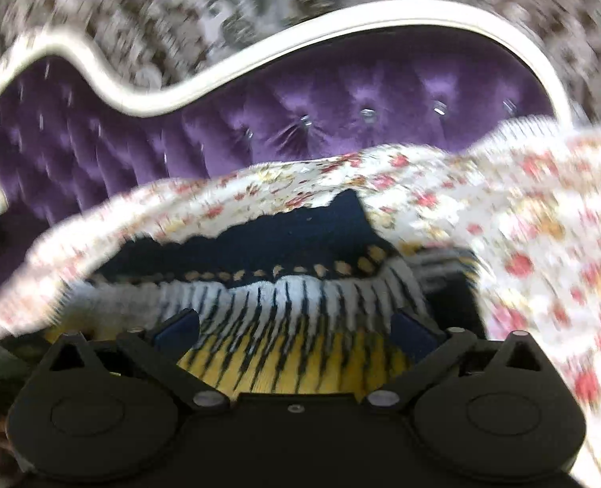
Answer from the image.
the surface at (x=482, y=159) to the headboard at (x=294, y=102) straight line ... 249mm.
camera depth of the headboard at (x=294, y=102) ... 362mm.
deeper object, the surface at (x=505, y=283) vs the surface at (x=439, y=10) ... The surface at (x=439, y=10).
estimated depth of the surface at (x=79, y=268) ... 323mm.
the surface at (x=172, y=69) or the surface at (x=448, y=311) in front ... The surface at (x=448, y=311).
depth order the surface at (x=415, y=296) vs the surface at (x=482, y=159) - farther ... The surface at (x=482, y=159).
